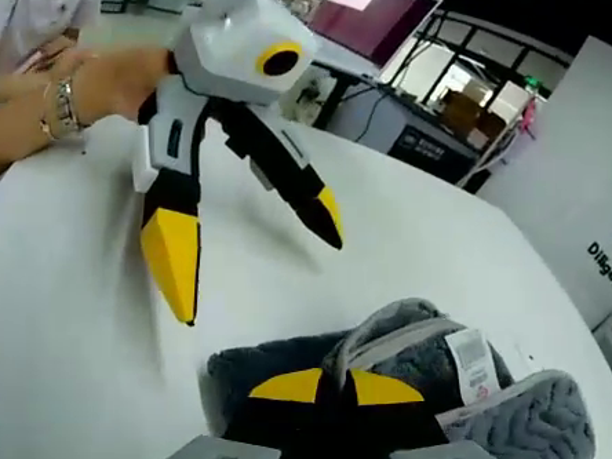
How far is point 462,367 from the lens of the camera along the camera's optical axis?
0.424 ft

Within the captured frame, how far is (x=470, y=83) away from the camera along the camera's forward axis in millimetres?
3076

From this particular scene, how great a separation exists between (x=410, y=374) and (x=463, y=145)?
2.446 metres

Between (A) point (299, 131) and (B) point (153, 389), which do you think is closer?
(B) point (153, 389)

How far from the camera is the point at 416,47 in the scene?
3.885 meters

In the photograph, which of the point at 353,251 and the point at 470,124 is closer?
the point at 353,251

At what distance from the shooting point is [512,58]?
2471 millimetres

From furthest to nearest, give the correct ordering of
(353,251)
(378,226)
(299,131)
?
(299,131) > (378,226) > (353,251)

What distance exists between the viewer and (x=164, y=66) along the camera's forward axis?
148 millimetres

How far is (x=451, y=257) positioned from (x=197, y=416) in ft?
1.234

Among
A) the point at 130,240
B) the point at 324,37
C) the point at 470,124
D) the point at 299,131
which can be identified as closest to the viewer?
the point at 130,240

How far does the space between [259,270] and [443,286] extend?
224mm

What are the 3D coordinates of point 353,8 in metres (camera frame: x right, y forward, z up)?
(0.104, 0.564, 0.548)

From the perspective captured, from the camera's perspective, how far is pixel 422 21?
453mm

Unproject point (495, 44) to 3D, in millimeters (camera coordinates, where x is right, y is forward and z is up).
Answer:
(2411, 2655, 2481)

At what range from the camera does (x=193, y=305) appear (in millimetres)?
115

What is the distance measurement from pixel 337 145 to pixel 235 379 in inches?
17.25

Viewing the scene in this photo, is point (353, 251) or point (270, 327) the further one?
point (353, 251)

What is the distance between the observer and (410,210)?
0.434m

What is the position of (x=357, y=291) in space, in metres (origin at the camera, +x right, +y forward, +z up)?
(0.044, 0.246, -0.054)

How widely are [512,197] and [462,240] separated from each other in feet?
7.160

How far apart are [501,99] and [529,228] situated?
1.755 metres

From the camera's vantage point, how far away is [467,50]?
10.109 ft
